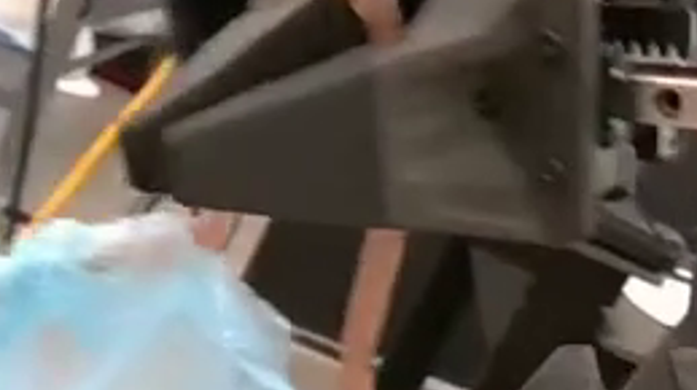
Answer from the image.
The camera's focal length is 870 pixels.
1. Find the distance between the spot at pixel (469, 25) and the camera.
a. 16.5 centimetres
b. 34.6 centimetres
a
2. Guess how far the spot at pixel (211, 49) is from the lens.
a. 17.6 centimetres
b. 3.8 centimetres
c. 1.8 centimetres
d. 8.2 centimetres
a
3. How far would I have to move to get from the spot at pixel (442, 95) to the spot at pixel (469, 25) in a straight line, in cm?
1.4 centimetres.
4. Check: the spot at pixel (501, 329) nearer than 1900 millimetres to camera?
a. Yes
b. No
a
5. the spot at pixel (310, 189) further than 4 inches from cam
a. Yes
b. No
a
